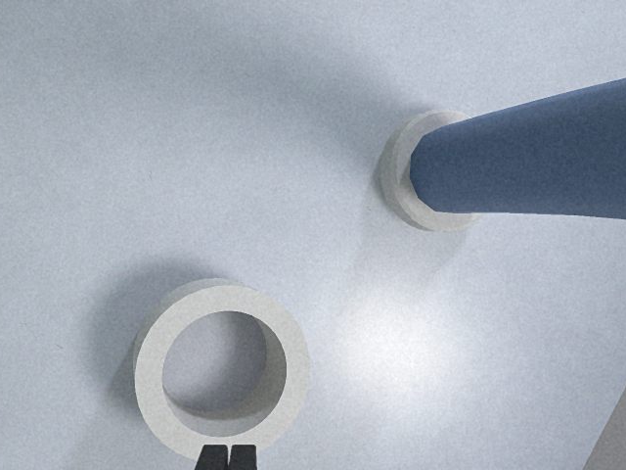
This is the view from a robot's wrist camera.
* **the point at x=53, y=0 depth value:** 343mm
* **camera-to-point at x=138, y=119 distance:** 361mm
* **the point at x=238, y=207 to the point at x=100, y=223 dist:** 91mm
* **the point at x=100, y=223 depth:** 354mm
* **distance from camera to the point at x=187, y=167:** 372mm
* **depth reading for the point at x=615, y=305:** 493mm
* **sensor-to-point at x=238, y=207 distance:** 384mm
